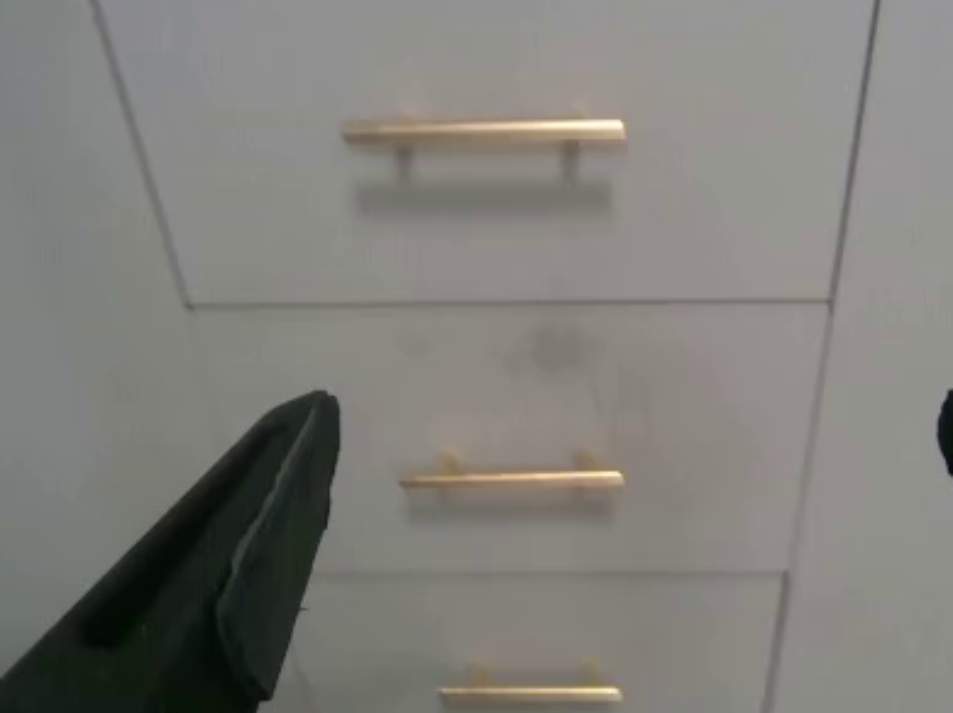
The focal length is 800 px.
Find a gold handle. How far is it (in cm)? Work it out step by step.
Location: (565, 130)
Opposite edges: (343, 134), (624, 134)
Size in the image = 624 - 343 = 281 px
Real size ~ 14.4 cm
Distance from the camera = focal length * real size / size in the image = 800 * 14.4 / 281 = 41.0 cm
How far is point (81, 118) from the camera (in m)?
0.410
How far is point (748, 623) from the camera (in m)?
0.633
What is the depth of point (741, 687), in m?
0.696
